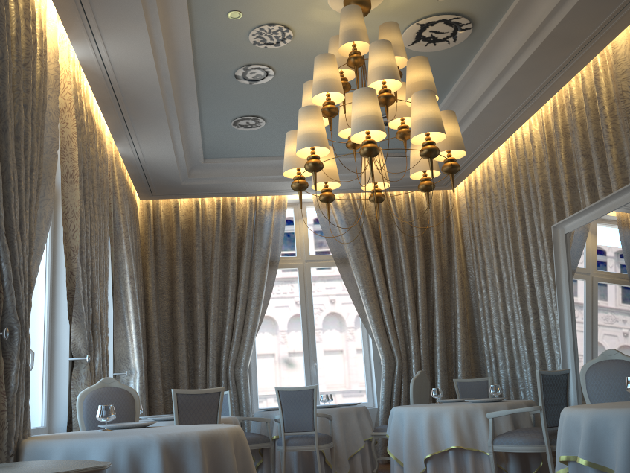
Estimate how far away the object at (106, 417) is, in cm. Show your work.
Edges: (105, 404), (105, 431)
True span ≈ 17.9 cm
Span in the image = 431 - 404 = 27 px
Focal length ≈ 660 px
Depth = focal length · true span / span in the image = 660 · 17.9 / 27 = 437.6 cm
